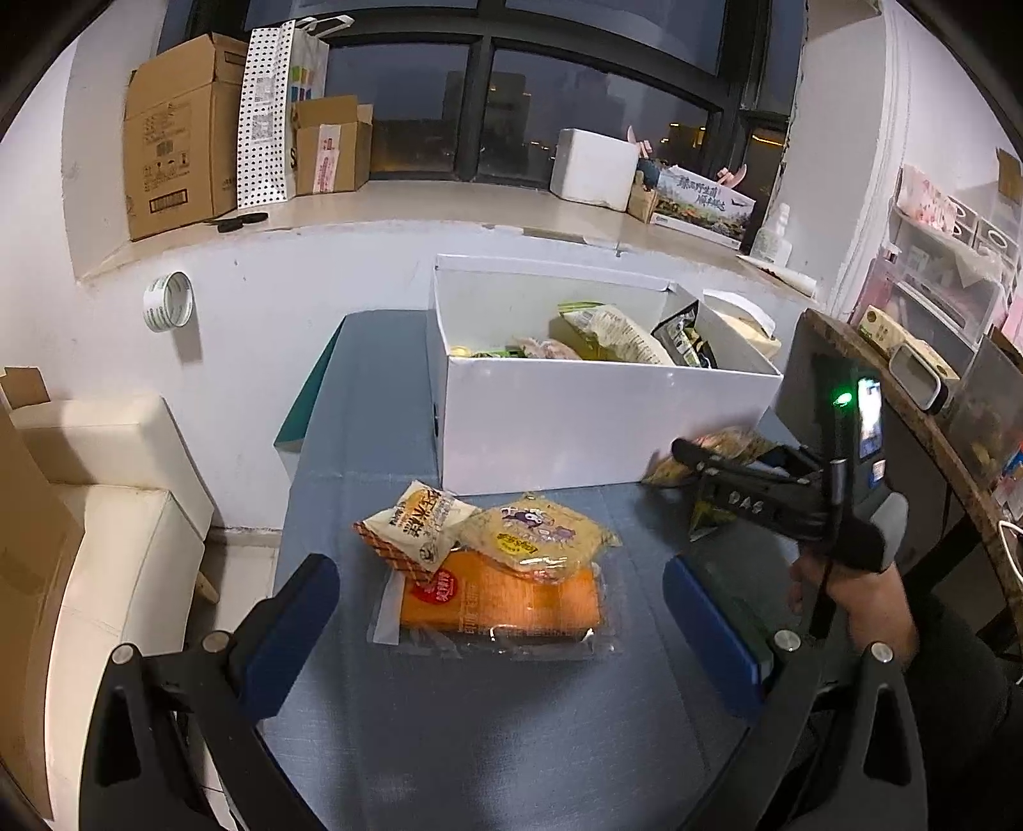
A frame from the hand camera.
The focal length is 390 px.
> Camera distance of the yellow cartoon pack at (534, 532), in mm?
approx. 239 millimetres
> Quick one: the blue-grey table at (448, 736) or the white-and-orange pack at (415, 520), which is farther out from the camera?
the white-and-orange pack
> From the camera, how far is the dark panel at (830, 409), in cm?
approx. 14.7 centimetres
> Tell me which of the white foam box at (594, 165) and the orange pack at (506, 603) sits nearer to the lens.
the orange pack
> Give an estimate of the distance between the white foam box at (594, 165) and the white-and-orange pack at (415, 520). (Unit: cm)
approx. 84.7 centimetres
